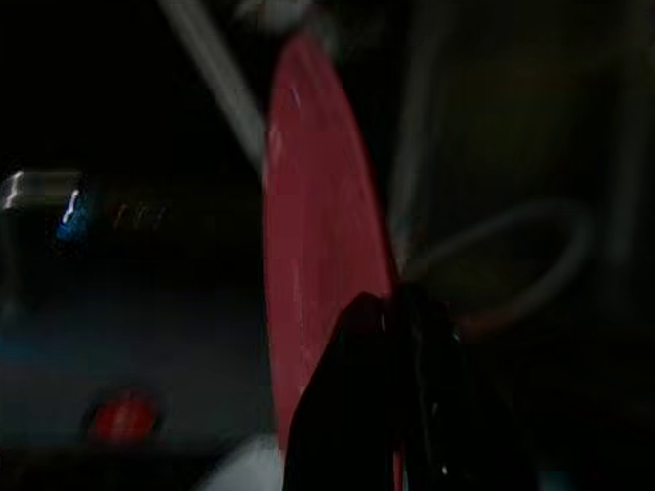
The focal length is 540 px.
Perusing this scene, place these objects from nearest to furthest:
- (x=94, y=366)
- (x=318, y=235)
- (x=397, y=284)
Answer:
1. (x=397, y=284)
2. (x=318, y=235)
3. (x=94, y=366)

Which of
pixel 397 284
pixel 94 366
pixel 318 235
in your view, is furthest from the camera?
pixel 94 366

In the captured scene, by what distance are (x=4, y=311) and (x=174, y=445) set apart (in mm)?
136

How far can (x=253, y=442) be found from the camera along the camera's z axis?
37.4cm

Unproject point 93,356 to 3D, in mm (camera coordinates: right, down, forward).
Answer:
(-143, 67, 332)

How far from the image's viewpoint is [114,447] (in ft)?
1.129

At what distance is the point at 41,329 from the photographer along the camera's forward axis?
0.335 m

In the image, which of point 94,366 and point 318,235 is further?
point 94,366

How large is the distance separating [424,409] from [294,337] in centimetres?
15.7

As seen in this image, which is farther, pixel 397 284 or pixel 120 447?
pixel 120 447

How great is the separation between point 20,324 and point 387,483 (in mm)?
332

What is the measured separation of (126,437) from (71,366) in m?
0.057

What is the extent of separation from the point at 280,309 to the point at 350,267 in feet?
0.395

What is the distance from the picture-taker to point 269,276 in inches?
9.95

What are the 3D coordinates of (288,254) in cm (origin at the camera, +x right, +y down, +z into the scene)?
(-1.6, 0.3, 22.2)

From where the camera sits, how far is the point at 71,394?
32.9cm

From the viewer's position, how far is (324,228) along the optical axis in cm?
16.2

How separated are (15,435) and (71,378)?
0.048 meters

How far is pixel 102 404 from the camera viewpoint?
1.097 feet

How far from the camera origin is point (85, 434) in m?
0.337

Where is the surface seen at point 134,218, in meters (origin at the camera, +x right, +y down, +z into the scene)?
(-0.139, -0.021, 0.390)

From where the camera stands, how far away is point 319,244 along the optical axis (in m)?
0.174

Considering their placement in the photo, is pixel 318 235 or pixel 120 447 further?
pixel 120 447
